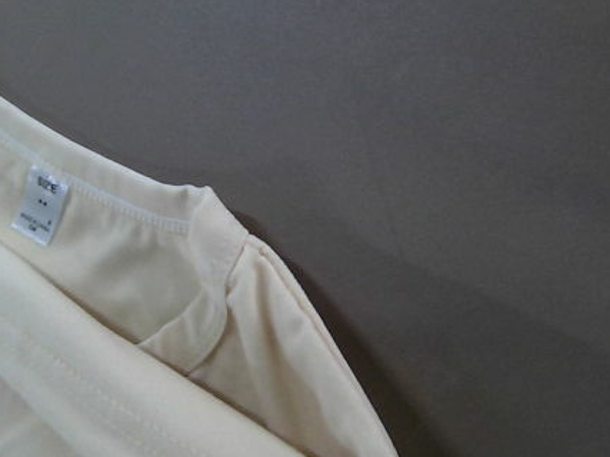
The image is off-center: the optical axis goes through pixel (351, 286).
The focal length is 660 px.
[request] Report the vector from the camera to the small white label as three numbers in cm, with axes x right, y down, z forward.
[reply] (-12.1, -2.6, 25.4)
